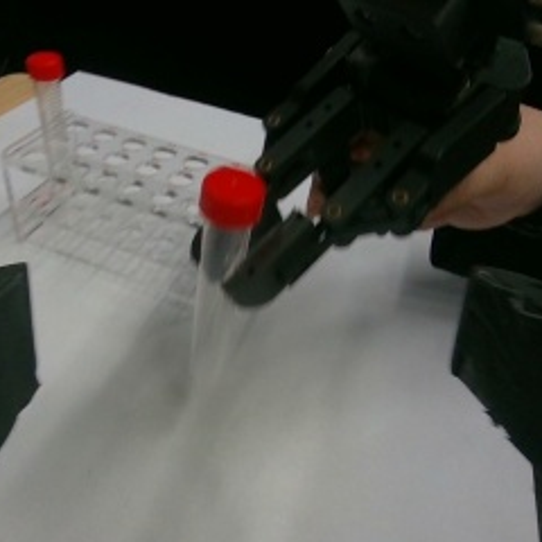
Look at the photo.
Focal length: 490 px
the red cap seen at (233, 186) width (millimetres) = 20
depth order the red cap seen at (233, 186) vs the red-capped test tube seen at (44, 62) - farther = red-capped test tube
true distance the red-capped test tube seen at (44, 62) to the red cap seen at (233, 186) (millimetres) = 205
